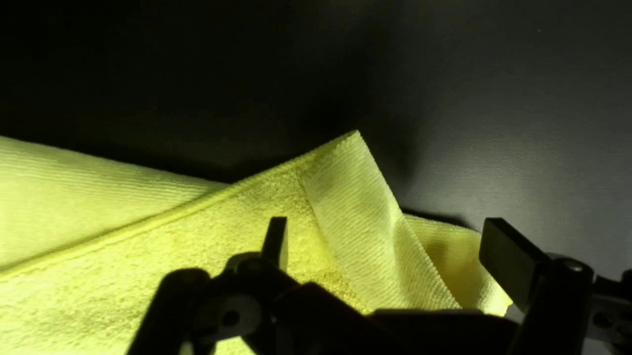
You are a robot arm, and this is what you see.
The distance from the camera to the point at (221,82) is 186 mm.
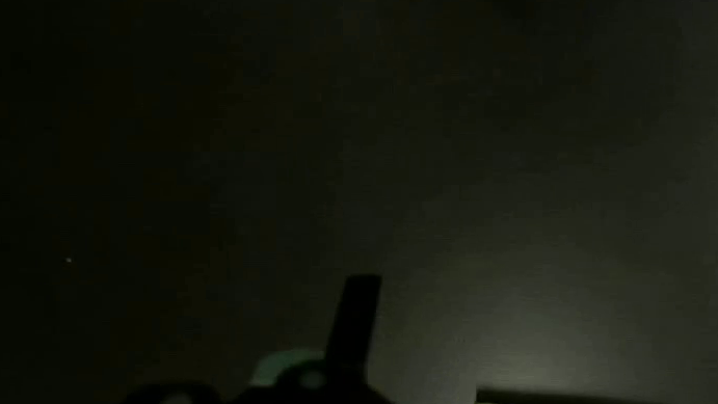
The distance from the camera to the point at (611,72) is 374 mm.
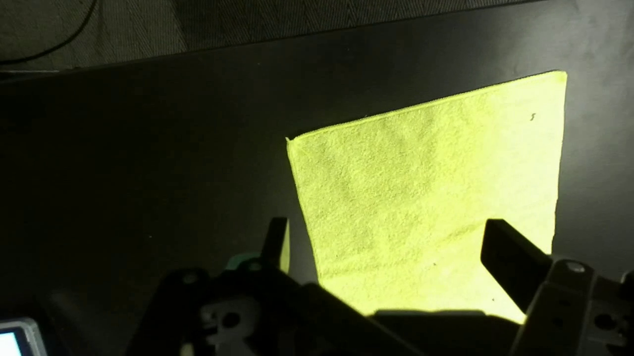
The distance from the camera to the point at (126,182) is 461 mm.
